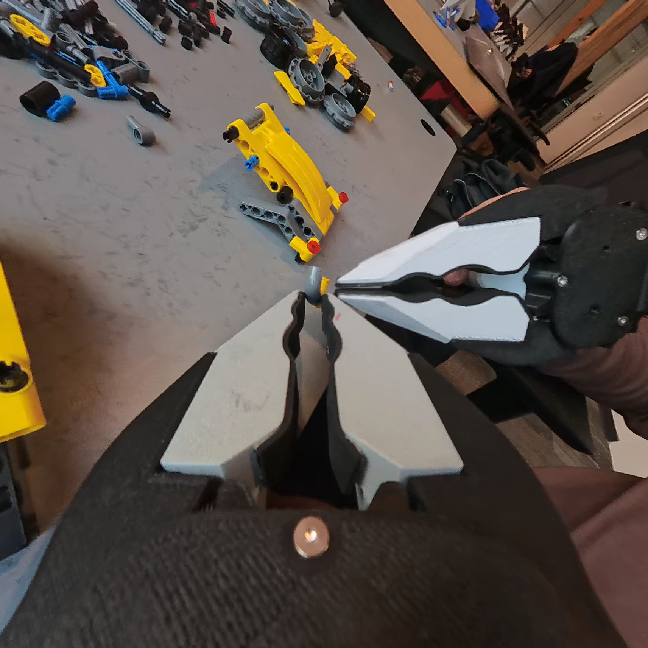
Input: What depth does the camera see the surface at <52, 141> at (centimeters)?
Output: approx. 13.4 centimeters
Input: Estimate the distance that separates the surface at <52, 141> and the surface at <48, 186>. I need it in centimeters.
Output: approx. 2.7 centimeters
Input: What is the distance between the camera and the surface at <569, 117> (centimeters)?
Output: approx. 499.3 centimeters
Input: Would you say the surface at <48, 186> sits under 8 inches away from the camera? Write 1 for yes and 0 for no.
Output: 1
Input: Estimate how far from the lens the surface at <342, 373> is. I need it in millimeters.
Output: approx. 89 millimeters
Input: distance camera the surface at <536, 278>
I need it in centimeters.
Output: approx. 16.5 centimeters
